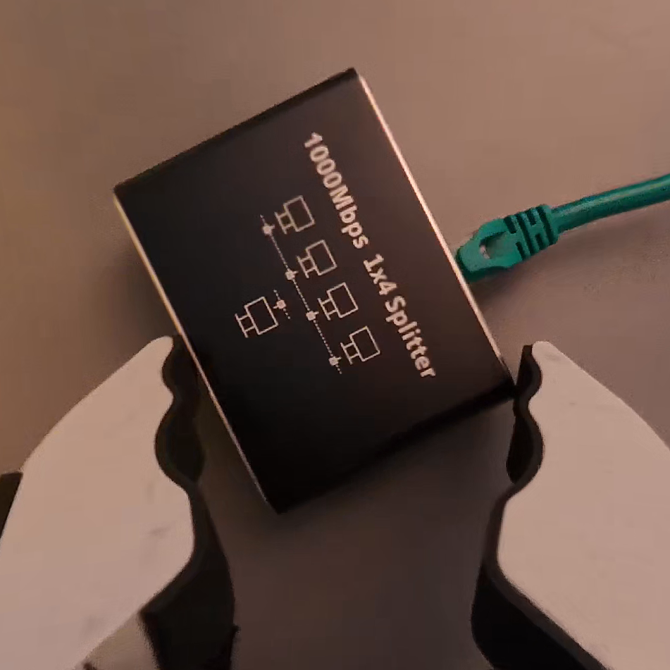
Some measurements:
Along the viewing direction, how far away is the spot at pixel 547,108, in centimetres? Tell me briefly.
Roughly 15.7 centimeters from the viewpoint.
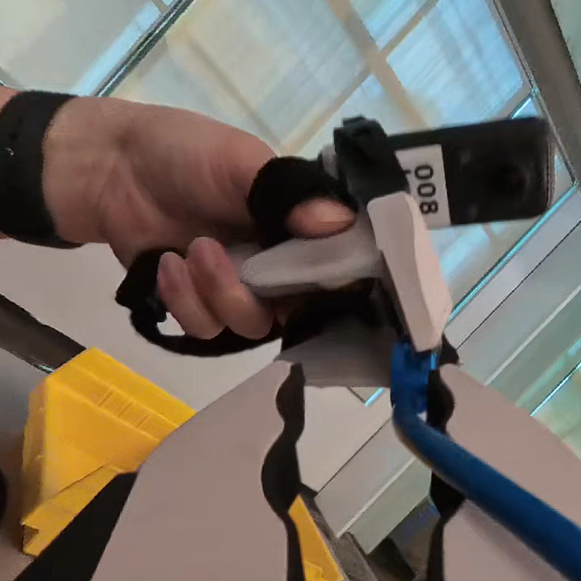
Along the viewing direction, how far away is the spot at pixel 47,261, in centimetres? Tell me briefly.
Roughly 284.9 centimeters from the viewpoint.
